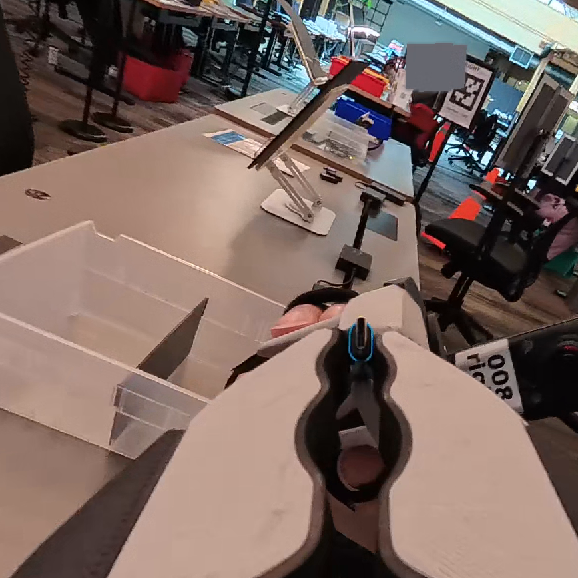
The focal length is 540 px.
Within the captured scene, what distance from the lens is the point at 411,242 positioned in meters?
1.555

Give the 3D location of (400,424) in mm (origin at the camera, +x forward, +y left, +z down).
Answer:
(94, -21, 25)

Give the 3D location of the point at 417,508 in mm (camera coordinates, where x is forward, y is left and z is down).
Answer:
(74, -19, 33)

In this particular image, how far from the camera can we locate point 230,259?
1009mm

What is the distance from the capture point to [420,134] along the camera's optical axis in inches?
179.16

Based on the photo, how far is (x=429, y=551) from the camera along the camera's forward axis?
2.61 inches

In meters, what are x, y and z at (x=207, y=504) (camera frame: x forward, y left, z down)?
(0.078, 0.012, 0.032)

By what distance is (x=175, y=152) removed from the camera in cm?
144.0

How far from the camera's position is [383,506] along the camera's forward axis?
0.252ft

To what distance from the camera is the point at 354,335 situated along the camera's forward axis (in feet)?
0.423

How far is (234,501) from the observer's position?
0.079 metres

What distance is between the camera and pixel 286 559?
2.68 inches
